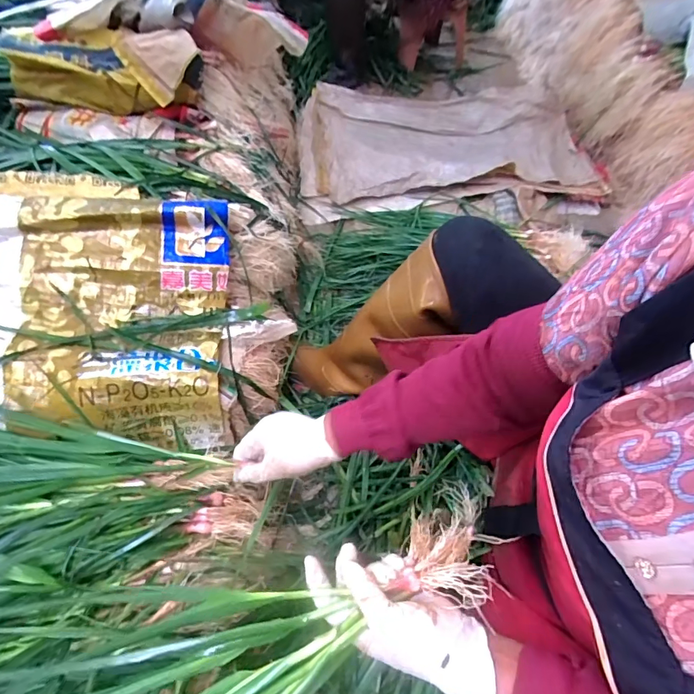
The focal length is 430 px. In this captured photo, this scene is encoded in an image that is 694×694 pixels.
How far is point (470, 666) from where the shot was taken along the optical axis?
0.324 metres

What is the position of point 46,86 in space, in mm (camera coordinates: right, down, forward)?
(-550, -477, 778)

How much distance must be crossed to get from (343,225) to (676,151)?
852 mm

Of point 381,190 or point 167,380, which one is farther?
point 381,190

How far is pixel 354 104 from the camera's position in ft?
4.680

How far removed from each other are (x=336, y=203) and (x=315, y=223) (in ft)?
0.264

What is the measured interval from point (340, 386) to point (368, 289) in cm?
31.2

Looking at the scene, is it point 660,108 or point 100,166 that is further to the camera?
point 660,108

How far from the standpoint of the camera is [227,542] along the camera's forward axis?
544 mm

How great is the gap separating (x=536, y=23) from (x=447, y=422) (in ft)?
6.258

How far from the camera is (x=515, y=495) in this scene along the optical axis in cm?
46.9

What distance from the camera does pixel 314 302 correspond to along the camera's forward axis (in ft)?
3.199

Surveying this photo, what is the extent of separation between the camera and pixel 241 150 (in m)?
0.844

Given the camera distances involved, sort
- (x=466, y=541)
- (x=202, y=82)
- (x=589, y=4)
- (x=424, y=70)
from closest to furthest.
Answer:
(x=466, y=541), (x=202, y=82), (x=589, y=4), (x=424, y=70)

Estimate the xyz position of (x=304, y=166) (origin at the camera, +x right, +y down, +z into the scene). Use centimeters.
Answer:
(-12.8, -54.9, 129.5)

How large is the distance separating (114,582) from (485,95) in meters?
1.744

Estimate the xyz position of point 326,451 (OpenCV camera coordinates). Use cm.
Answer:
(-2.2, 11.6, 47.1)

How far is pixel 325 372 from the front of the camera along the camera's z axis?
2.547 feet

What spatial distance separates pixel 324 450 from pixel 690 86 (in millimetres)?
1305

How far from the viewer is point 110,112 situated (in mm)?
828

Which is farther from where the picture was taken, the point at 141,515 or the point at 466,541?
the point at 141,515

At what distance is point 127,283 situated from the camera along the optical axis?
62.0cm

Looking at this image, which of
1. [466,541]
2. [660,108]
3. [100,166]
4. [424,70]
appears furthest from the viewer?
[424,70]
